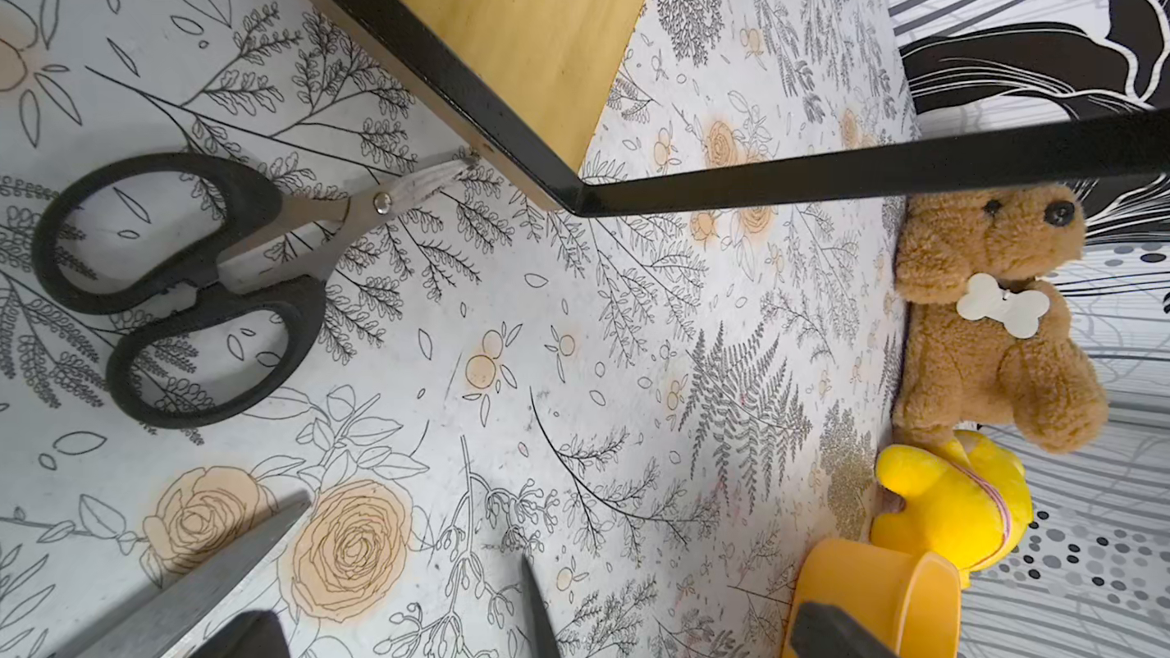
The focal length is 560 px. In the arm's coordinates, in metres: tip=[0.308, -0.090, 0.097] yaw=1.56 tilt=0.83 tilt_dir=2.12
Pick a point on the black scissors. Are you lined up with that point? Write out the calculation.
Black scissors: at (264, 213)
Where the gripper would land if lowered straight down: (323, 492)
Gap right in the picture ≈ -0.016 m
Gap up in the picture ≈ 0.072 m
Picture right, in the arm's axes = (cos(yaw), sin(yaw)) = (cos(1.56), sin(1.56)) = (0.011, 1.000)
Picture up, in the arm's axes = (-sin(yaw), cos(yaw)) = (-1.000, 0.011)
Move = gap right × picture right + gap up × picture up = -0.016 × (0.011, 1.000) + 0.072 × (-1.000, 0.011) = (-0.072, -0.015) m
Target = tip + move = (0.308, -0.090) + (-0.072, -0.015) = (0.236, -0.105) m
Length of the move = √((-0.072)² + (-0.015)²) = 0.074 m
Lined up (within 0.02 m)? 0.074 ≥ 0.02, so no
